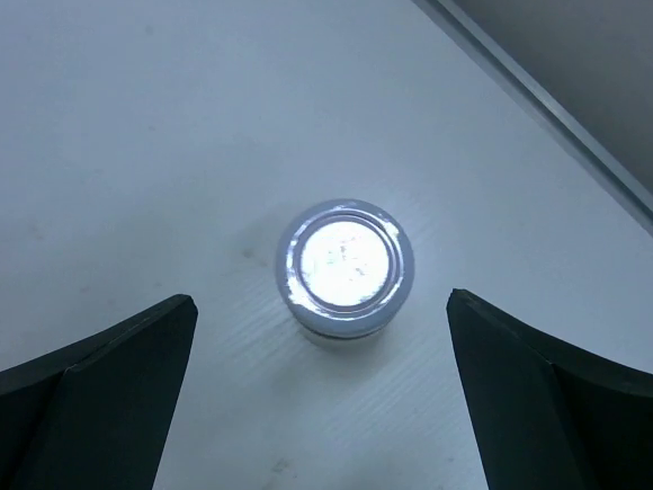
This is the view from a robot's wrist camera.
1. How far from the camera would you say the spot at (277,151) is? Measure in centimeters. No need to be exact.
Looks like 32 centimeters.
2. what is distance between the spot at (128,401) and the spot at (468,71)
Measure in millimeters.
About 332 millimeters, straight-line.
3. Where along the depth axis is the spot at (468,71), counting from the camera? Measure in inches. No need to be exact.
13 inches, roughly.
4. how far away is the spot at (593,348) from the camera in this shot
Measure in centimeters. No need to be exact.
The depth is 27 centimeters.
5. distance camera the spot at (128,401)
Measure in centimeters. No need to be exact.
It's roughly 10 centimeters from the lens.
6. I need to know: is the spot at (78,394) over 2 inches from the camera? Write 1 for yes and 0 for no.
1
